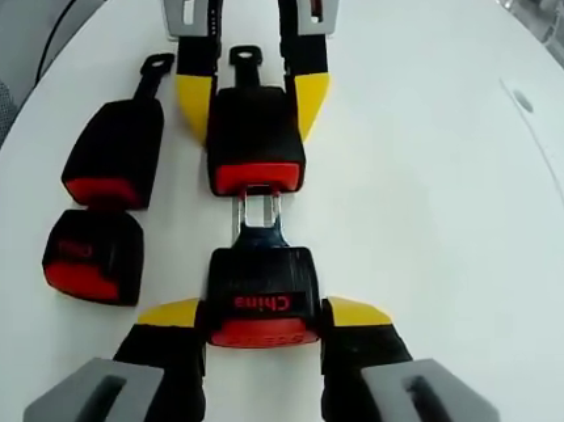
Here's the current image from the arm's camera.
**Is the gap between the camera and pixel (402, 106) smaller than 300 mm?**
yes

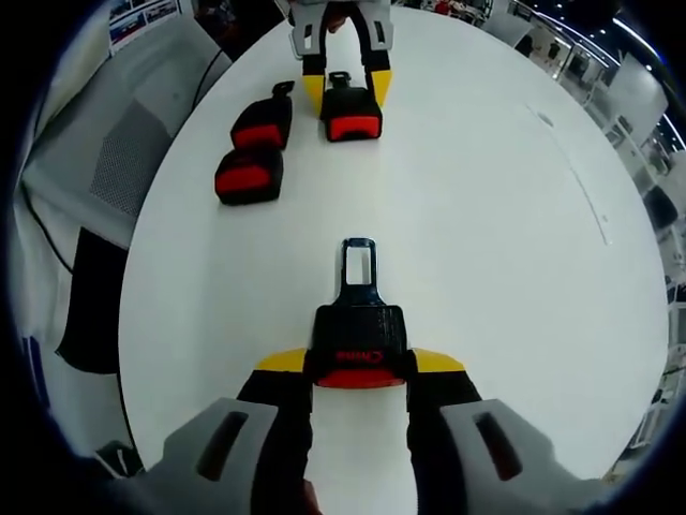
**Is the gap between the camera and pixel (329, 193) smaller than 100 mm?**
no

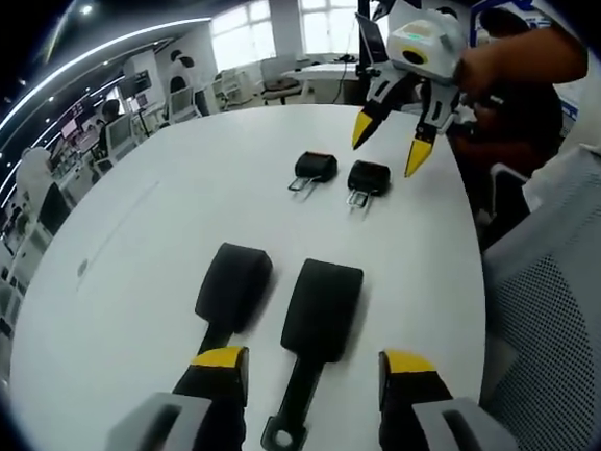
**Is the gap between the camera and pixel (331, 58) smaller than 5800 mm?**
yes

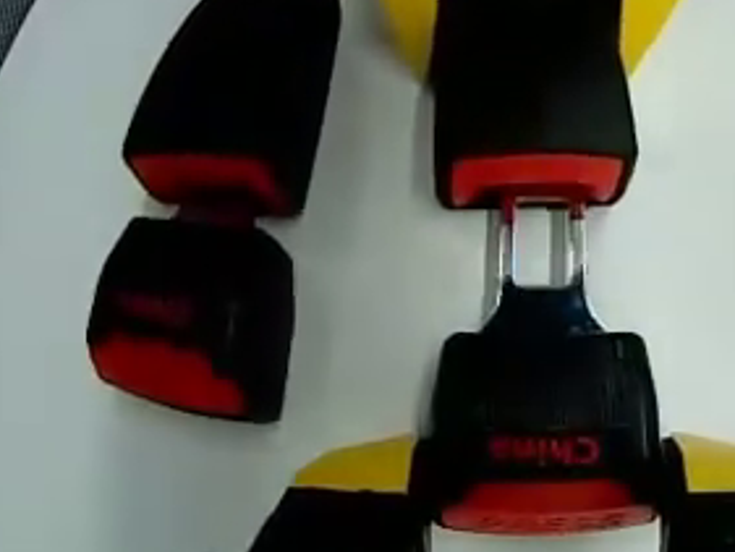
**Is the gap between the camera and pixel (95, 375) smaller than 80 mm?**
no

